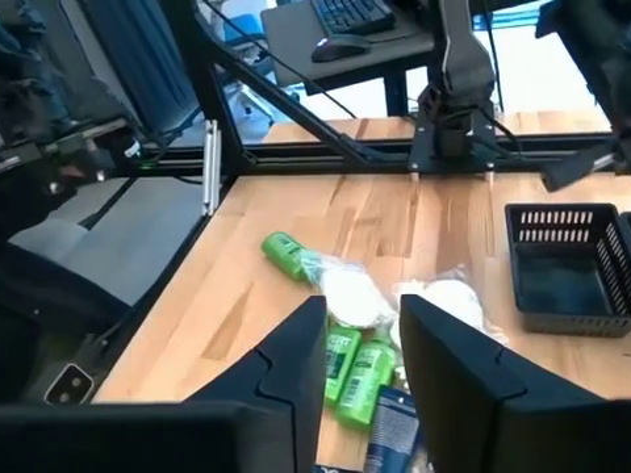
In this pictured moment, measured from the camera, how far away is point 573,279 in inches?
17.79

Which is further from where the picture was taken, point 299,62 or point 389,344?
point 299,62

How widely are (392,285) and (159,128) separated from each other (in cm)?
279.2

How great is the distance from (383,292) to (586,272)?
0.223 metres

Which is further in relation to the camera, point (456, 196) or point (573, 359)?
point (456, 196)

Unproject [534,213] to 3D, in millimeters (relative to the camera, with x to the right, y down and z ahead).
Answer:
(250, -26, 477)

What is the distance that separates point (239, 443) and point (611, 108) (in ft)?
1.237

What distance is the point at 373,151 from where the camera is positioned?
672mm

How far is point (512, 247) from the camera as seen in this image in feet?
1.426

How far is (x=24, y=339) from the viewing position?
2.461 ft

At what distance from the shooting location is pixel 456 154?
62.4cm

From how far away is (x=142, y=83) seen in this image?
2711 millimetres

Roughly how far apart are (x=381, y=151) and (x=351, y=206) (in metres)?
0.139

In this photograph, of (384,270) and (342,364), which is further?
(384,270)

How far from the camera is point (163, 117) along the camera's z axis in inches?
115.21

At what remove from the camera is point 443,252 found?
521 millimetres

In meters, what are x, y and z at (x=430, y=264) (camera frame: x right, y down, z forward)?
(0.139, 0.034, 0.510)

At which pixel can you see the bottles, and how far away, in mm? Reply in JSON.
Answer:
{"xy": [358, 369], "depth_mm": 398}
